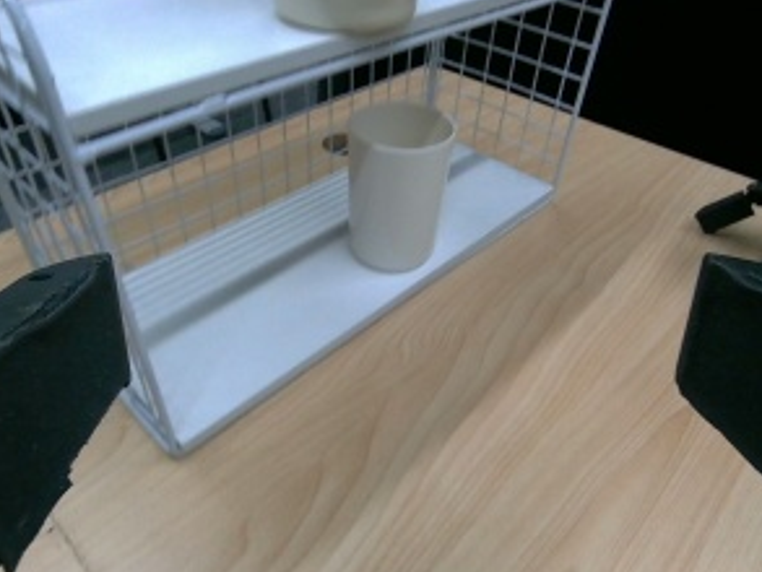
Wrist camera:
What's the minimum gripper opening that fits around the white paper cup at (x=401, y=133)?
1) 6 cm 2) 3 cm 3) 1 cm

1

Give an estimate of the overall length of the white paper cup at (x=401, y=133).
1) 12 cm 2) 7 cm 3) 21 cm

1

